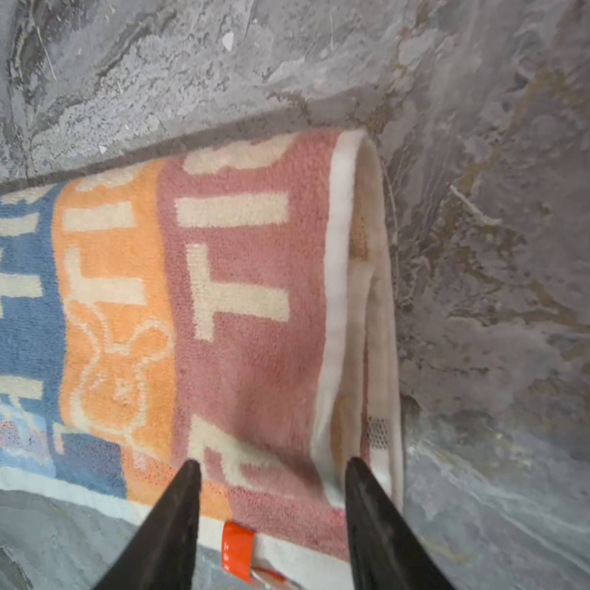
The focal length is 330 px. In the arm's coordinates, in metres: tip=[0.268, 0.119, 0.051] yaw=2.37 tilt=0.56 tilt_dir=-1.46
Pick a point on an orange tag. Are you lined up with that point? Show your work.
Orange tag: at (237, 535)
Where the gripper would land: (284, 456)
Gap right in the image ≈ -0.027 m
Gap up in the image ≈ -0.048 m
Image right, in the arm's axes = (cos(yaw), sin(yaw)) = (cos(2.37), sin(2.37)) = (-0.717, 0.697)
Image up, in the arm's axes = (-sin(yaw), cos(yaw)) = (-0.697, -0.717)
Move = gap right × image right + gap up × image up = -0.027 × (-0.717, 0.697) + (-0.048) × (-0.697, -0.717) = (0.053, 0.016) m
Goal = tip + move = (0.268, 0.119) + (0.053, 0.016) = (0.321, 0.135) m
Distance to move = √(0.053² + 0.016²) = 0.055 m
Lined up (within 0.02 m)? 0.055 ≥ 0.02, so no
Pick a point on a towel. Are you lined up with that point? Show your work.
Towel: at (158, 308)
Where the gripper would land: (284, 456)
Gap right in the image ≈ -0.054 m
Gap up in the image ≈ 0.040 m
Image right, in the arm's axes = (cos(yaw), sin(yaw)) = (cos(2.37), sin(2.37)) = (-0.717, 0.697)
Image up, in the arm's axes = (-sin(yaw), cos(yaw)) = (-0.697, -0.717)
Move = gap right × image right + gap up × image up = -0.054 × (-0.717, 0.697) + 0.040 × (-0.697, -0.717) = (0.011, -0.066) m
Goal = tip + move = (0.268, 0.119) + (0.011, -0.066) = (0.279, 0.053) m
Distance to move = √(0.011² + (-0.066)²) = 0.067 m
Lined up (within 0.02 m)? 0.067 ≥ 0.02, so no
